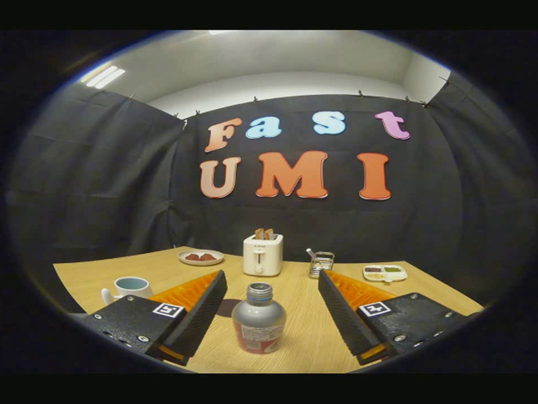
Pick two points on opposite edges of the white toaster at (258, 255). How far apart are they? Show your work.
Physical size ≈ 13.5 cm
Edges: (242, 255), (282, 255)
Size in pixels = 282 - 242 = 40 px
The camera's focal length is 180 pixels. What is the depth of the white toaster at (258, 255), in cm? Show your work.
Depth = focal length · physical size / size in pixels = 180 · 13.5 / 40 = 60.8 cm
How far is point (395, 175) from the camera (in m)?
0.729
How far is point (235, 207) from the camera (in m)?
1.011
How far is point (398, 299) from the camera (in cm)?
7.0
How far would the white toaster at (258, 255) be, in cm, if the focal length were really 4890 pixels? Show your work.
Depth = focal length · physical size / size in pixels = 4890 · 13.5 / 40 = 1650.4 cm
